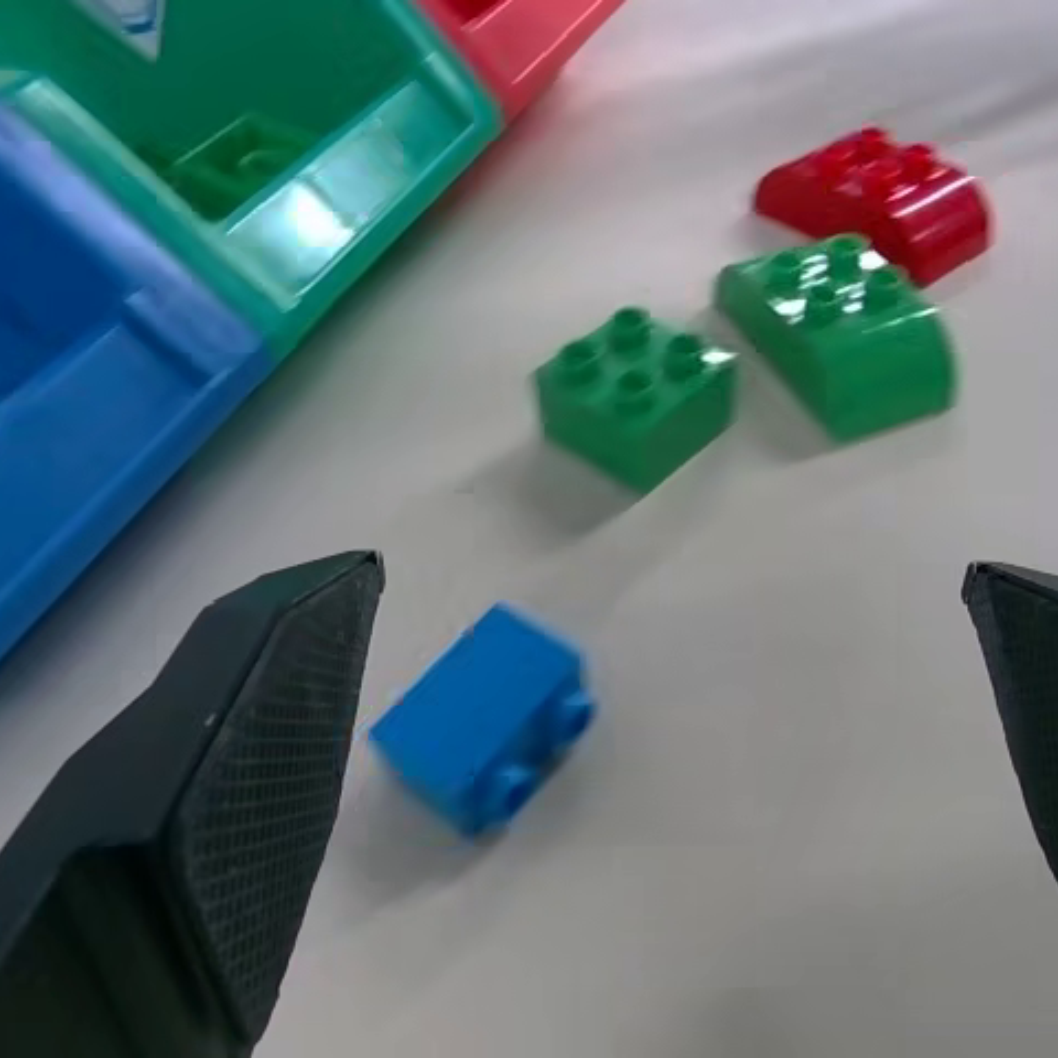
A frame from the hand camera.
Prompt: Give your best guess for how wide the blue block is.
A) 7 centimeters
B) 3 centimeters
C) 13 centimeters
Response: B

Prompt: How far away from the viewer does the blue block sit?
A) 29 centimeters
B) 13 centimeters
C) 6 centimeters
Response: B

